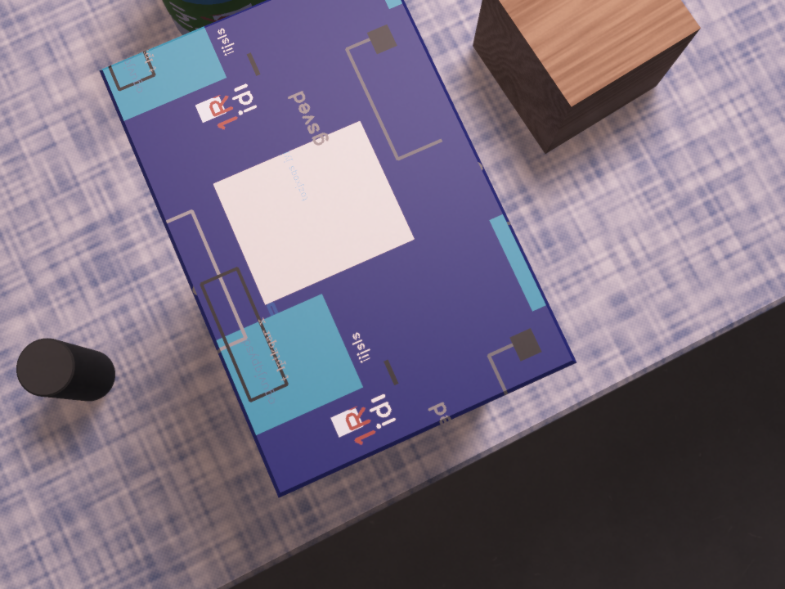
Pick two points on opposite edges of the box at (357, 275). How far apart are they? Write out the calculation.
Physical size ≈ 9.3 cm
Edges: (239, 11), (427, 430)
Size in pixels = √((427 − 239)² + (430 − 11)²) = 459 px
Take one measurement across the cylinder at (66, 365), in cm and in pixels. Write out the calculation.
Physical size ≈ 1.9 cm
Edges: (62, 399), (69, 342)
Size in pixels = √((69 − 62)² + (399 − 342)²) = 57 px
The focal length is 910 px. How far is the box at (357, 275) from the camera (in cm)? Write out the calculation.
Distance = focal length × physical size ÷ size in pixels = 910 × 9.3 ÷ 459 = 18.4 cm
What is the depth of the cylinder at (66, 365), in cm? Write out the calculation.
Distance = focal length × physical size ÷ size in pixels = 910 × 1.9 ÷ 57 = 30.3 cm
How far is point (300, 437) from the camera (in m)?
0.174
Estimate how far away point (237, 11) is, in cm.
31.7
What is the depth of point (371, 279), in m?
0.179
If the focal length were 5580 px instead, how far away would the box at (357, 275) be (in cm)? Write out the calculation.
Distance = focal length × physical size ÷ size in pixels = 5580 × 9.3 ÷ 459 = 113.1 cm
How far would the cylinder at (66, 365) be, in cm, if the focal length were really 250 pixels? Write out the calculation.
Distance = focal length × physical size ÷ size in pixels = 250 × 1.9 ÷ 57 = 8.3 cm
